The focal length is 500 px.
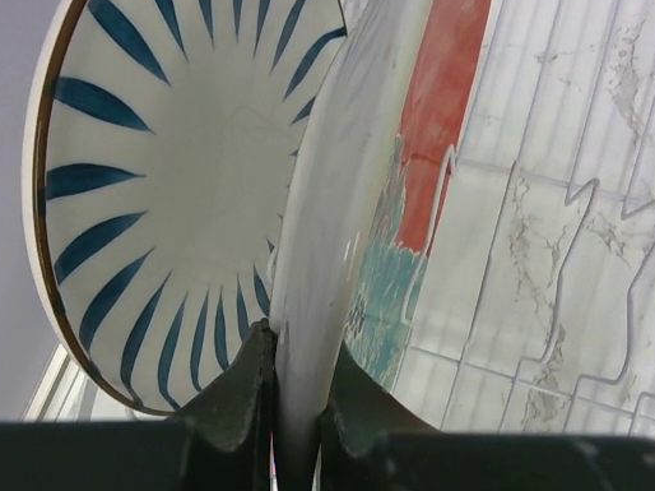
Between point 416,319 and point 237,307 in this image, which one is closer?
point 237,307

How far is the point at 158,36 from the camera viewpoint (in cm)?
15.4

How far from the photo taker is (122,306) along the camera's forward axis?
16.8 centimetres

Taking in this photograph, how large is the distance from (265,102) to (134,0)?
0.076 metres

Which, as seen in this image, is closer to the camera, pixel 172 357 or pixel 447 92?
pixel 172 357

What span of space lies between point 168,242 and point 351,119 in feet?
0.367

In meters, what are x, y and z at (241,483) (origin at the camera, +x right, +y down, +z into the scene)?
(-0.010, 0.029, 0.058)

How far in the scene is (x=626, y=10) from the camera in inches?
12.23

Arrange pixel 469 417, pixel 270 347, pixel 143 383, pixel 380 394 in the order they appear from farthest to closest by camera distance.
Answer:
1. pixel 469 417
2. pixel 143 383
3. pixel 270 347
4. pixel 380 394

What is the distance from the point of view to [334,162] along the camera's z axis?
0.309 feet

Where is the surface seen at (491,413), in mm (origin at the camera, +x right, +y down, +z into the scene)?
(96, 99, 292)

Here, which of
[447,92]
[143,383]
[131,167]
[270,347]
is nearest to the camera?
[270,347]

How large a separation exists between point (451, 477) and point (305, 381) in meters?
0.061

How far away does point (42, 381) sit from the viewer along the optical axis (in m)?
0.335

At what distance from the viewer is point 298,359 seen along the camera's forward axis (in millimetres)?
92

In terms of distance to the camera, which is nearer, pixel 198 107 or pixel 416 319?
pixel 198 107

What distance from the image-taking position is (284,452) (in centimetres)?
9.3

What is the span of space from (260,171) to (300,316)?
13.6 cm

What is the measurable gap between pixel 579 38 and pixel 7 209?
0.349 metres

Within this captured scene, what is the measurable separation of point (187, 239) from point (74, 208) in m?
0.055

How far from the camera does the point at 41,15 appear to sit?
0.241m

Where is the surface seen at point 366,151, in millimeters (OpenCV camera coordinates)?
(7, -16, 88)

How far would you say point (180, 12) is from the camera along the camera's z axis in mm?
159
